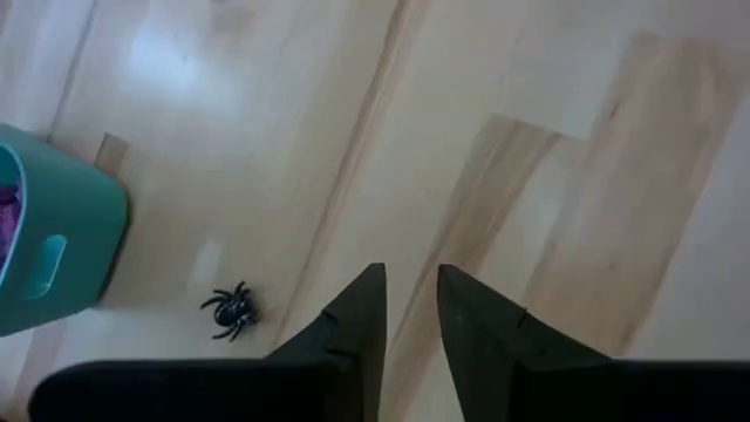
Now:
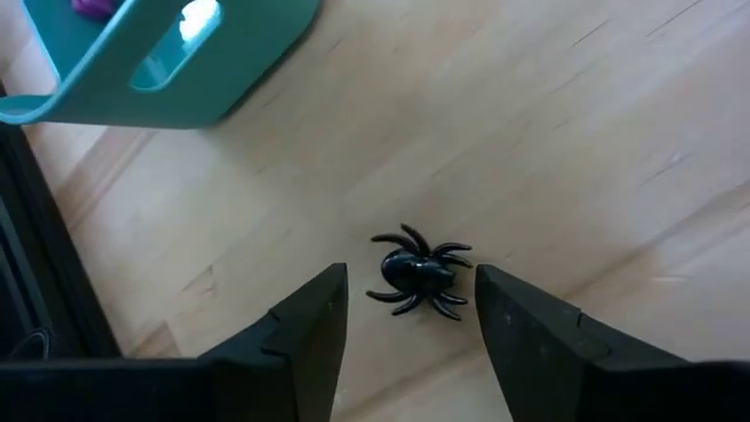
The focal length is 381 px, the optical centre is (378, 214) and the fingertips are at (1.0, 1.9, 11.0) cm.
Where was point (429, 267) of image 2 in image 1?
[237, 305]
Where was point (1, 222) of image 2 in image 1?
out of view
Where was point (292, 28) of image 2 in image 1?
[116, 224]
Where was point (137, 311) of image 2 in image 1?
out of view
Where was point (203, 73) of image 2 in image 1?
[70, 271]
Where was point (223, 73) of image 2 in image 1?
[84, 266]
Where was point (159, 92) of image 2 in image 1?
[47, 293]
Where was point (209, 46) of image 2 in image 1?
[66, 256]
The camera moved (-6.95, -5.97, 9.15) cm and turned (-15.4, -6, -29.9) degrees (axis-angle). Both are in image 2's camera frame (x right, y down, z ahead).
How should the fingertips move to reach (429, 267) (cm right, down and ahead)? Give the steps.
Match in image 1: (237, 305)
Lens distortion: small
With the camera's turn undone = (237, 305) rotated by (15.4, 6, 29.9) degrees = (280, 135)
Parallax in x = 280 − 429 = -149 px
Pixels from centre = 280 − 378 = -98 px
Depth = (focal length × move right − pixels from centre × move ahead) ÷ parallax = (381 × (-6.95) − (-98) × 9.15) ÷ (-149) = (-2647.95 − (-896.7)) ÷ (-149) = -1751.25 ÷ (-149) = 11.8 cm
Right of the camera = (x − centre x) × depth ÷ focal length = (429 − 378) × 11.8 ÷ 381 = 1.6 cm
Down from the camera = (y − centre y) × depth ÷ focal length = (267 − 214) × 11.8 ÷ 381 = 1.6 cm
From the fingertips = (right, down, depth) − fingertips = (1.6, 1.6, 11.8) − (1.0, 1.9, 11.0) = (0.6, -0.3, 0.8) cm
Is that point where the fingertips would close? maybe
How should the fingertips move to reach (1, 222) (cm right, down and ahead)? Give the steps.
Match in image 1: out of view, so can't triangulate
Depth ≈ 18.1 cm
Right of the camera ≈ -18.1 cm
Down from the camera ≈ 0.4 cm
From the fingertips = (right, down, depth) − fingertips = (-18.1, 0.4, 18.1) − (1.0, 1.9, 11.0) = (-19.1, -1.5, 7.1) cm
Is that point where the fingertips would close? no
